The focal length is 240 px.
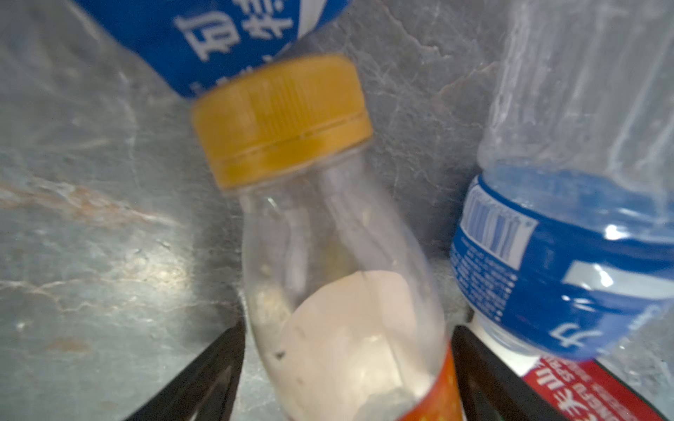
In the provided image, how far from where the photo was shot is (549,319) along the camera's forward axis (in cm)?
7.7

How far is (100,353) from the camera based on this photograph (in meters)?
0.090

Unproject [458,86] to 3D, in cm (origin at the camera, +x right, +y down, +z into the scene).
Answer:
(5.1, -4.9, 10.3)

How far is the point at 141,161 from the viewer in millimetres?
79

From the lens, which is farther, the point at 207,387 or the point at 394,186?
the point at 394,186

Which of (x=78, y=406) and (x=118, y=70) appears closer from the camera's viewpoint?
(x=118, y=70)

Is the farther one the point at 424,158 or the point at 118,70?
the point at 424,158

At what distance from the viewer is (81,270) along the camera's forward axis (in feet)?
0.268

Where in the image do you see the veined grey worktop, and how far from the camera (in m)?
(91,218), 0.079 m

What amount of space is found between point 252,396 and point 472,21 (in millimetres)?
184

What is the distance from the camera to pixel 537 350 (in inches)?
3.37

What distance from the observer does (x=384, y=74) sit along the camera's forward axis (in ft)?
0.304

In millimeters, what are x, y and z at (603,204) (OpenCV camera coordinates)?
(74, -1, 67)

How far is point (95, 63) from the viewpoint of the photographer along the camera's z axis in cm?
6.9

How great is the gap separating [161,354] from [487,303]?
13.1 cm

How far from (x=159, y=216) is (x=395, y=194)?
0.093 meters

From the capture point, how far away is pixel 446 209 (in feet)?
0.391

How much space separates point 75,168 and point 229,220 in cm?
4.7
